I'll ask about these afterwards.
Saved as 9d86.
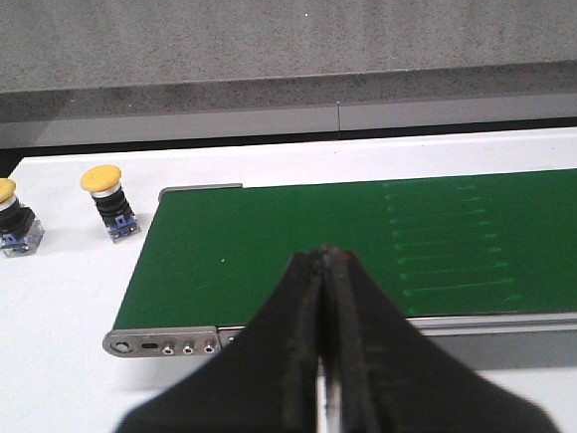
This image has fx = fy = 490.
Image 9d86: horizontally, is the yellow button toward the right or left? left
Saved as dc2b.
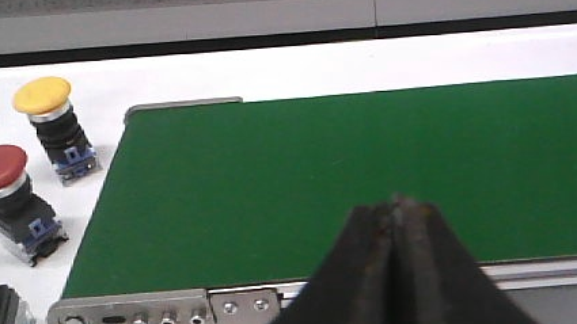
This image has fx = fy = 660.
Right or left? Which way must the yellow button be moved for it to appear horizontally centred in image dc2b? right
